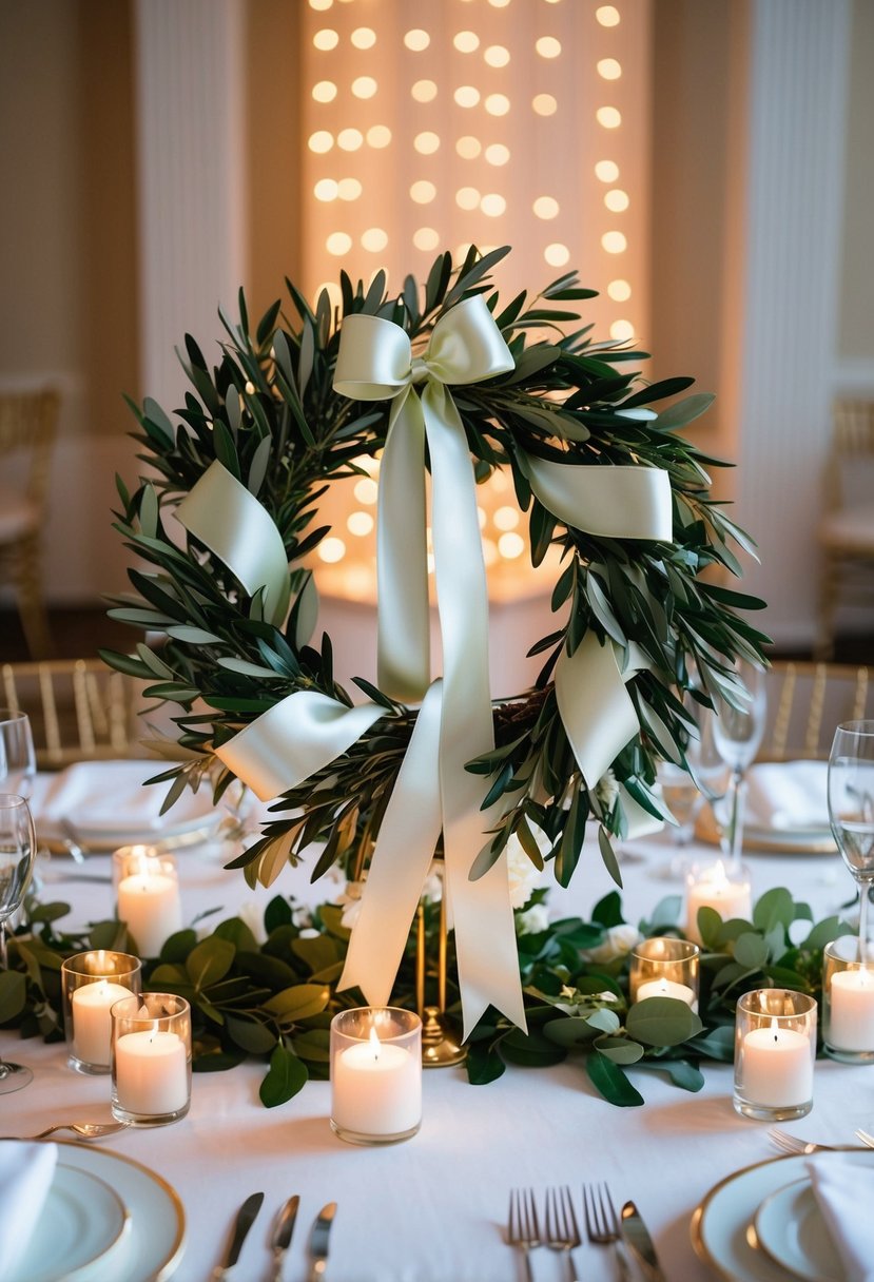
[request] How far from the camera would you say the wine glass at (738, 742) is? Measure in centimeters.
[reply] Approx. 201.3 centimeters
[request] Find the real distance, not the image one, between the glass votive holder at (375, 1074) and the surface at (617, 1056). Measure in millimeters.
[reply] Approx. 197 millimeters
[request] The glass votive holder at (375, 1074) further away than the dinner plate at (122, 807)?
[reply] No
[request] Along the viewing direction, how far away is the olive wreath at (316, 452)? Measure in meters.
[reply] Approx. 1.628 meters
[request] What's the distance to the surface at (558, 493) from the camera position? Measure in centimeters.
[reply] Approx. 150.7 centimeters
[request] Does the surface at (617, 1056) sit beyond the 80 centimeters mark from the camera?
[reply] Yes
